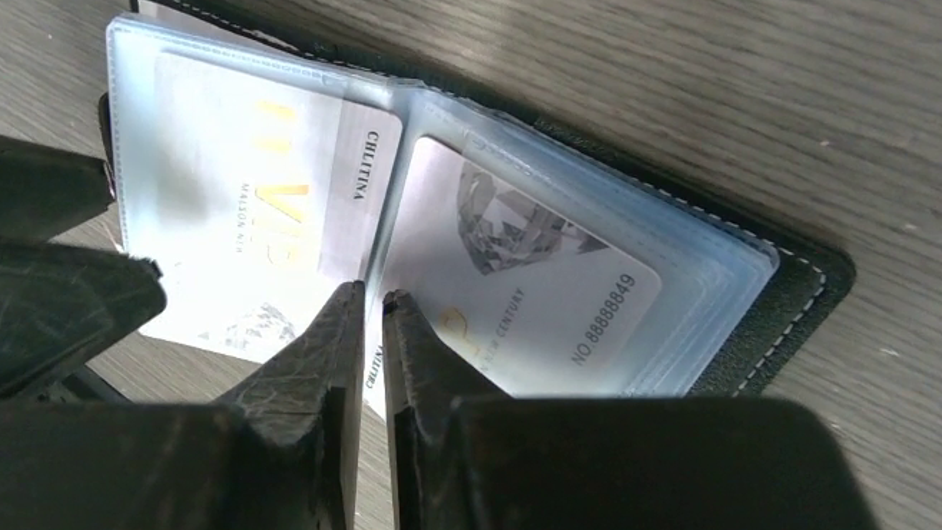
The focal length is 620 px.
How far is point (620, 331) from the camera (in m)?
0.116
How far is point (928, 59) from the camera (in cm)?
8.3
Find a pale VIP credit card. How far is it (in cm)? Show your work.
Location: (533, 297)
Edges: (395, 220), (616, 352)
Apparent size = √((616 − 395)² + (352 − 220)²) = 257 px
Actual size ≈ 5.2 cm
Depth = focal length × actual size / apparent size = 620 × 5.2 / 257 = 12.5 cm
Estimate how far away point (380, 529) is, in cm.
22.4
